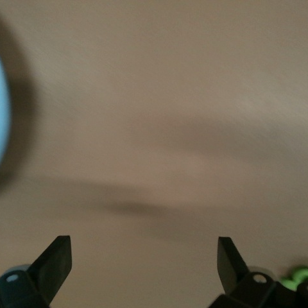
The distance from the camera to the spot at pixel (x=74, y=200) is 22.4 centimeters.
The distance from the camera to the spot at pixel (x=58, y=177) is 21.9 centimeters.
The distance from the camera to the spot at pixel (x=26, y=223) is 22.7 centimeters.
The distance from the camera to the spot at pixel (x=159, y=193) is 22.5 centimeters.
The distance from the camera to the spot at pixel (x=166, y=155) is 21.8 centimeters.
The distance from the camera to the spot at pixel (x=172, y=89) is 20.7 centimeters.
